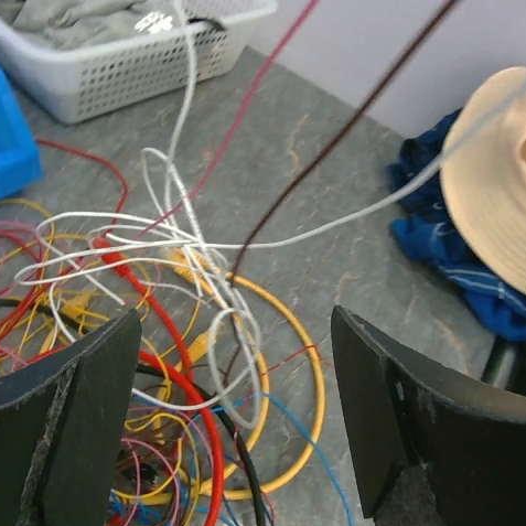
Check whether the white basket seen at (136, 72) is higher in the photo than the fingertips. yes
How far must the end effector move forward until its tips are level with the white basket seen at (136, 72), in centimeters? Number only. 38.9
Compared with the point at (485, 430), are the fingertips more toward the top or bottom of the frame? top
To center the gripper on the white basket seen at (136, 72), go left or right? left
